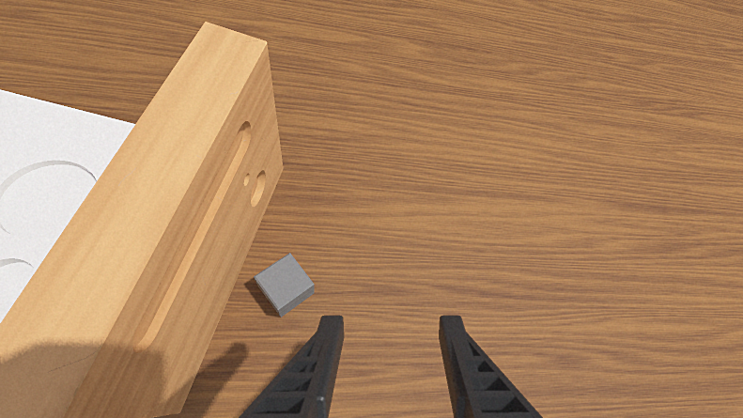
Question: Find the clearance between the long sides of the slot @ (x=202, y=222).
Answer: About 2.1 cm

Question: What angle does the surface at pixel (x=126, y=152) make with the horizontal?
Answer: About 0°

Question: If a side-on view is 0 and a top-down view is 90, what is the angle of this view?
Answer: About 63°

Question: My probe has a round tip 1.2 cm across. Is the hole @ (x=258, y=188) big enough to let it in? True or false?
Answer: True

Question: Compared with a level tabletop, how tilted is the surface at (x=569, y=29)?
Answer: About 0°

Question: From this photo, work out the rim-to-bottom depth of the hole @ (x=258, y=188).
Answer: About 0.5 cm

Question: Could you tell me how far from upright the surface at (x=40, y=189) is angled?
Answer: About 90°

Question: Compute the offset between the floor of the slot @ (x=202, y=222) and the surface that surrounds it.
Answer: About 0.4 cm

